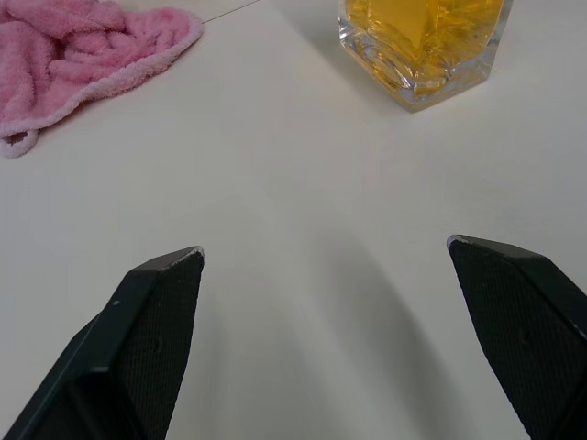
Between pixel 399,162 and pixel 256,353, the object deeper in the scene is pixel 399,162.
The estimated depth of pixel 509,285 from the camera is 0.073m.
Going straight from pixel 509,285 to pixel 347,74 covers 0.180m.
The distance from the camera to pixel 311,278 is 0.148m.
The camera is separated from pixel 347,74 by 0.221m.
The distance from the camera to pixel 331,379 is 0.125m.
